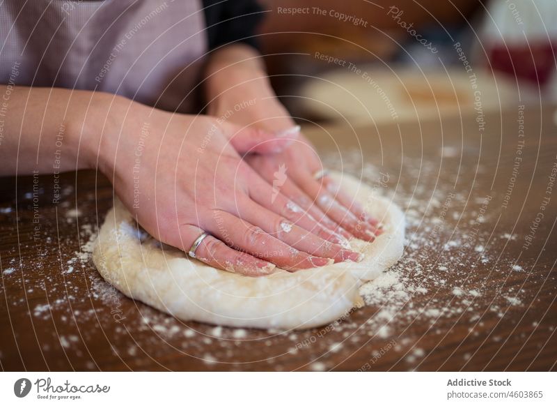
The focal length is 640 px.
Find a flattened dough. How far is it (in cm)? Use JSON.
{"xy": [245, 292], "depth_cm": 44.9}
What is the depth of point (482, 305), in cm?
46.2
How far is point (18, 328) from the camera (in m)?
0.433
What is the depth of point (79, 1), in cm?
55.7
